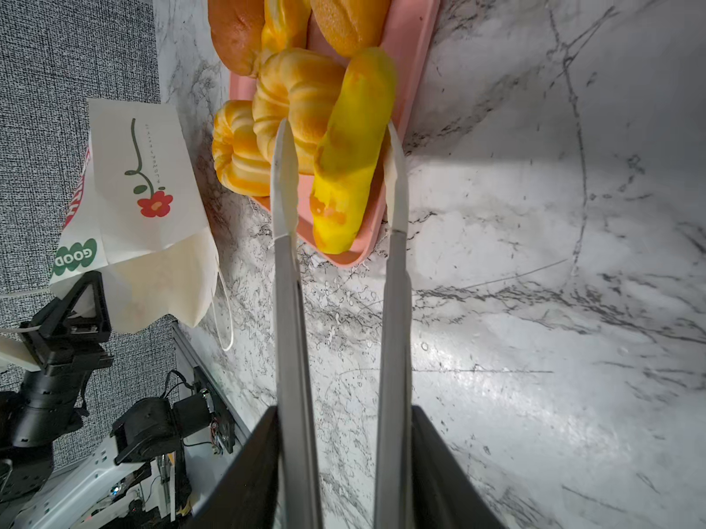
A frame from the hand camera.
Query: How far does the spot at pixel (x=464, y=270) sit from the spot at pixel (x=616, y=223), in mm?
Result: 72 millimeters
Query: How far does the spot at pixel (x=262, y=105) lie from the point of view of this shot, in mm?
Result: 228 millimeters
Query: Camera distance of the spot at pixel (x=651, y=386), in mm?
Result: 129 millimeters
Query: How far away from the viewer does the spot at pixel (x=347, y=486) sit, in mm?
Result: 300 millimeters
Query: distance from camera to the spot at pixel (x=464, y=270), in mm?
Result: 180 millimeters
